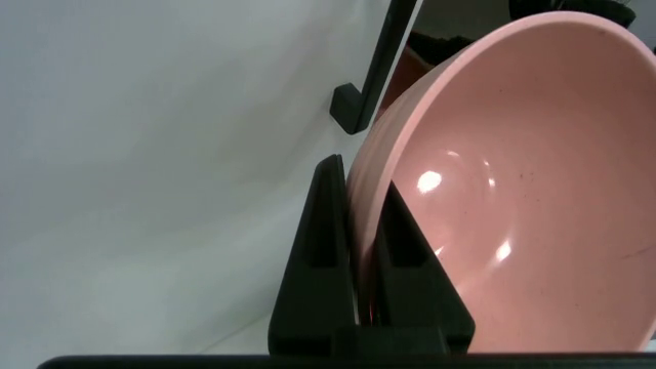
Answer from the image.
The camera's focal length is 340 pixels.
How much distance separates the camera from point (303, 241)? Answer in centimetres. Roughly 8.3 centimetres from the viewpoint.
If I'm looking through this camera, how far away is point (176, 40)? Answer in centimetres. It's roughly 11.2 centimetres from the lens.
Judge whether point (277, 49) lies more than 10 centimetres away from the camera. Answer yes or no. yes
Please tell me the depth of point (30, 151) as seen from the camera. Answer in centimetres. The camera is 11.2 centimetres from point (30, 151).
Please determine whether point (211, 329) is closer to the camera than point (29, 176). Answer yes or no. no
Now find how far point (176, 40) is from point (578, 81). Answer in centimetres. Close to 14.5 centimetres.
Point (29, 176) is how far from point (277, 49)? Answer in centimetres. Looks like 10.5 centimetres.
